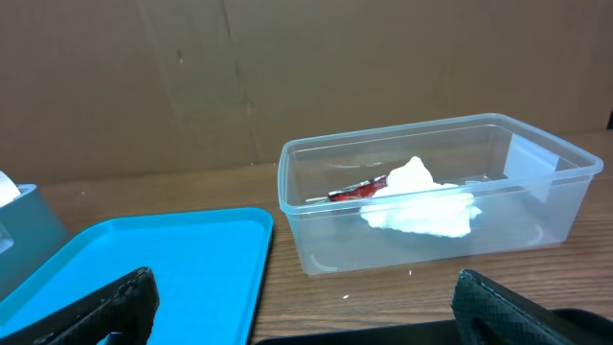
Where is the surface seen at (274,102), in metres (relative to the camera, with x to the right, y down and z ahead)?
(-0.056, -0.132, 0.594)

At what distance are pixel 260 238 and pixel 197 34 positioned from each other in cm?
37.6

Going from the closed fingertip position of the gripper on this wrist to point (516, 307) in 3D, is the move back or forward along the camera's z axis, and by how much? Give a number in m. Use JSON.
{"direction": "back", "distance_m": 0.026}

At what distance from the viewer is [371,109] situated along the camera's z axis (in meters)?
0.589

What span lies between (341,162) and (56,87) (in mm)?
583

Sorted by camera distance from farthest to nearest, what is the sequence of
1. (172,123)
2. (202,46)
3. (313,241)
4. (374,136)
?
(172,123) > (202,46) > (374,136) > (313,241)

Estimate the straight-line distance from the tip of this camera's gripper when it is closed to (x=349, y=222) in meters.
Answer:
0.213

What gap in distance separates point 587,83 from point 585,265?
41.2 centimetres

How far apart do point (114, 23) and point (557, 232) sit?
718 mm

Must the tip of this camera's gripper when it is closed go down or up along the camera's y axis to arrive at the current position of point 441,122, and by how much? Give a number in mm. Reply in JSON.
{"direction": "up", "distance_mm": 105}

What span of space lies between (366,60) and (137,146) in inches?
19.52

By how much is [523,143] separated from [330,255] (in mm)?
287

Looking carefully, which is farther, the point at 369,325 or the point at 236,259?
the point at 236,259

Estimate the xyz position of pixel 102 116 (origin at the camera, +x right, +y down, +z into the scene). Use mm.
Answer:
(-411, -111, 628)

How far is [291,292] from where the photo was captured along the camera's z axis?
330 mm

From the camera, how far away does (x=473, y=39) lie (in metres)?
0.524

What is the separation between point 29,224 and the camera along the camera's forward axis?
0.410 meters

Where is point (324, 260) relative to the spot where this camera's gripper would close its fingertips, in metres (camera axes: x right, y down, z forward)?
(0.022, 0.060, 0.236)

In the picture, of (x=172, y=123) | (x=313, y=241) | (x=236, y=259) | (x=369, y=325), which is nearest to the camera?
(x=369, y=325)

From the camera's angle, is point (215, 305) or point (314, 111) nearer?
point (215, 305)

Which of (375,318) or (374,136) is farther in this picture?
(374,136)

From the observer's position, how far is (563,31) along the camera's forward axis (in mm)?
512

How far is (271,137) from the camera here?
24.69 inches

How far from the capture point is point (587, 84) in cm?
54.6

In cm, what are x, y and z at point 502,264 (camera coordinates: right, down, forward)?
(20.7, 9.8, 32.1)

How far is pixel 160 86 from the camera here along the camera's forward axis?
0.591 metres

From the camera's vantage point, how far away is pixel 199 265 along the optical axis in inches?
15.24
